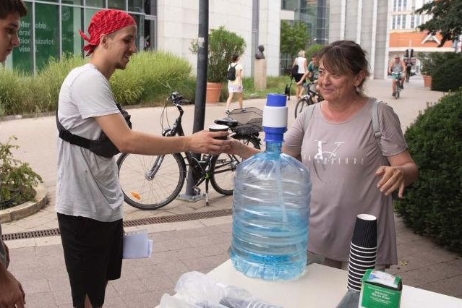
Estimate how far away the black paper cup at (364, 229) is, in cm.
199.5
